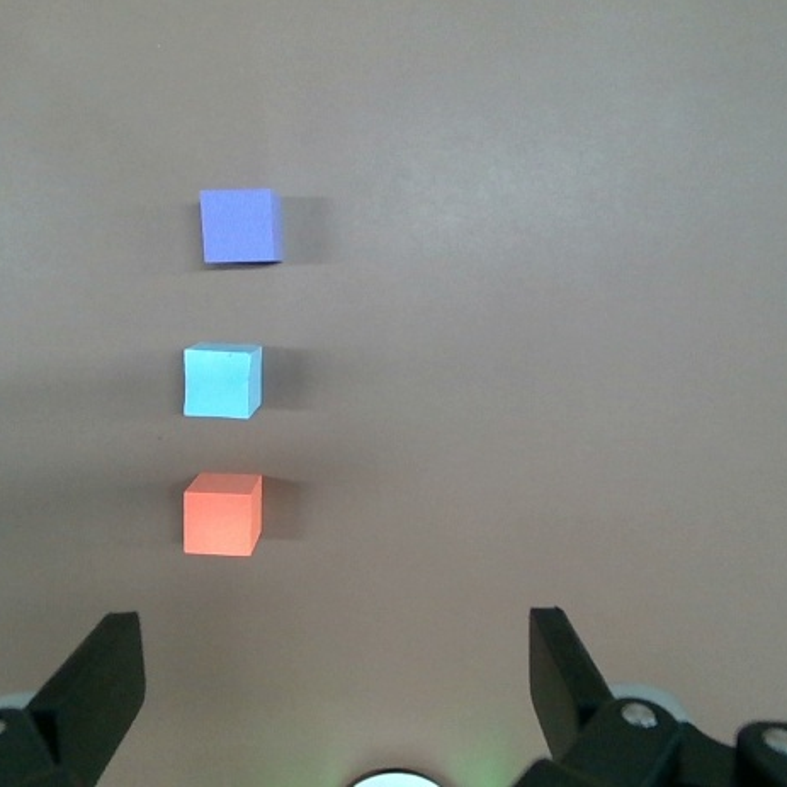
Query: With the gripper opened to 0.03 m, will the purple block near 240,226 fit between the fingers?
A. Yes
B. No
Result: B.
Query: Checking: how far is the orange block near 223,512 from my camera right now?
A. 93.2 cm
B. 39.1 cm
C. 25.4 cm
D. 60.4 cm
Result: D.
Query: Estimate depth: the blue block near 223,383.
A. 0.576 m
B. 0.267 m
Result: A.
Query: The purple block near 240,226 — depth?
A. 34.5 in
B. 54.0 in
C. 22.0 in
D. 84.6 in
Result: C.
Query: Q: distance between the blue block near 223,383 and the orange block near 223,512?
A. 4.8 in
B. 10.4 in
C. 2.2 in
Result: A.
